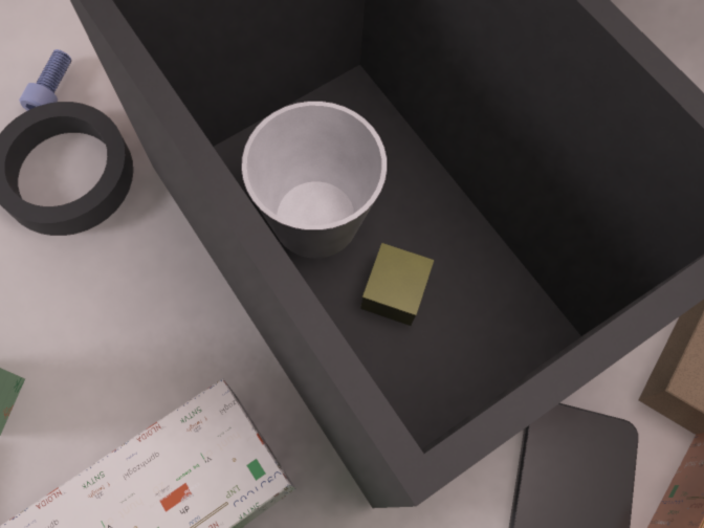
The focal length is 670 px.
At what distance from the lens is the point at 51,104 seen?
0.50m

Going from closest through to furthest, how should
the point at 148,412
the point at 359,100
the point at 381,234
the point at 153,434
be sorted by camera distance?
the point at 153,434, the point at 148,412, the point at 381,234, the point at 359,100

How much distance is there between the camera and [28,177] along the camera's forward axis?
19.98 inches

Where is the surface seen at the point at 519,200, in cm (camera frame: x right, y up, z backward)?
(11.1, 4.2, -44.9)

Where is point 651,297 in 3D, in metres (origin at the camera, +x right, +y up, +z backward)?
(0.113, -0.012, -0.259)

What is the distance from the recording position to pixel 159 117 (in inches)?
10.94

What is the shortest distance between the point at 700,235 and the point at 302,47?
29.4 cm

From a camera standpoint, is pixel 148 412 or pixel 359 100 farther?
pixel 359 100

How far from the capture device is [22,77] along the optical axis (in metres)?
0.54

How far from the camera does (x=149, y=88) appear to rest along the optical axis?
28.3cm

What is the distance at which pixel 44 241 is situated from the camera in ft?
1.61

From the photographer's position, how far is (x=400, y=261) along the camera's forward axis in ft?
1.51

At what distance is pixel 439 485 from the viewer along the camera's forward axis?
9.12 inches

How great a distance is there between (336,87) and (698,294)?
353 mm

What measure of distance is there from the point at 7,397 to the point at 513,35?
0.39m

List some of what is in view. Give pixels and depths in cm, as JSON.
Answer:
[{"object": "block", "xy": [396, 284], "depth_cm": 45.5}, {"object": "cup", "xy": [314, 175], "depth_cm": 50.1}, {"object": "bolt", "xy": [46, 82], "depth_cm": 51.6}]

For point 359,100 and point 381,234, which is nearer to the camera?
point 381,234

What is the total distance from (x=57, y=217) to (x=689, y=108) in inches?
15.74
